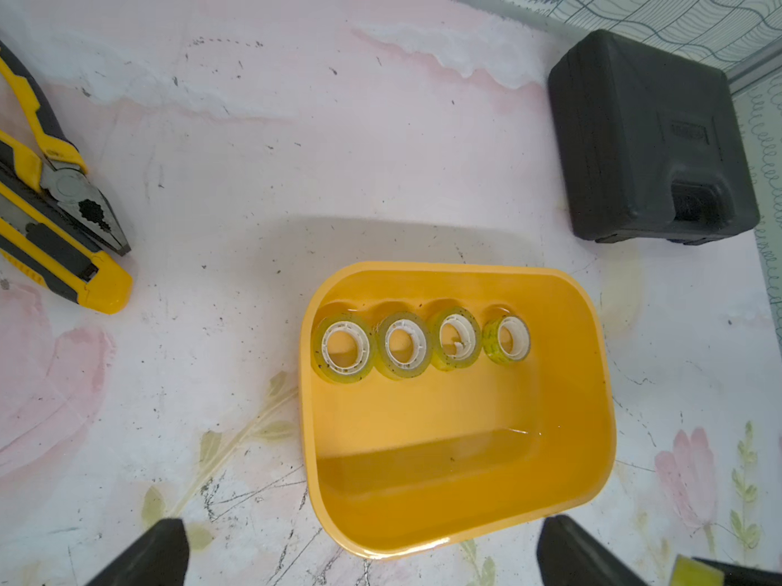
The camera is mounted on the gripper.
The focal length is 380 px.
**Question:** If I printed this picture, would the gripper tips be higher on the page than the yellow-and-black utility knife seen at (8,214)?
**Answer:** no

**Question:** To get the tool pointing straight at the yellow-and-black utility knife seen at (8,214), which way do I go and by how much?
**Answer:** 0.200 metres left; 0.045 metres up

